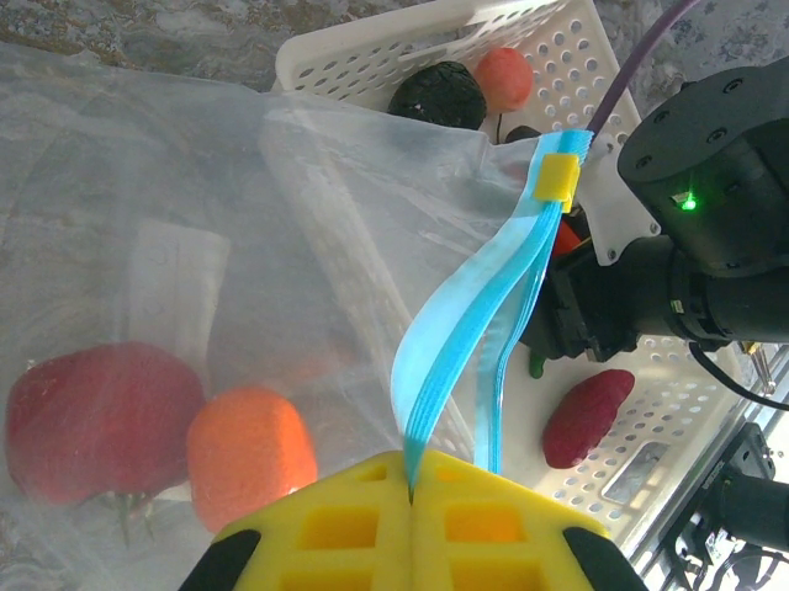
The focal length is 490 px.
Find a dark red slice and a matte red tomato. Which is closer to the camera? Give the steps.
Dark red slice: pixel (589, 416), depth ~ 36.0 cm
Matte red tomato: pixel (99, 419), depth ~ 21.7 cm
Comparison: 21.7 < 36.0
Closer: matte red tomato
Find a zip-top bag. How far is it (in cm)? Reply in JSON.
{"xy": [185, 185], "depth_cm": 26.7}
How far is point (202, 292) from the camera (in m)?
0.265
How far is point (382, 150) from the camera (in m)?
0.303
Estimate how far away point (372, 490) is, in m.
0.073
